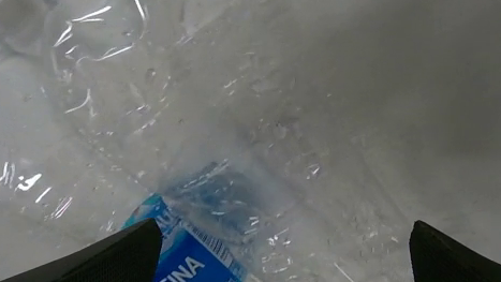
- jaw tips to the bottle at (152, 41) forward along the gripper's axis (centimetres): 6
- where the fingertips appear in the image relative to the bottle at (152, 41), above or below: below
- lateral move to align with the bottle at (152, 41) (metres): left: 0.05
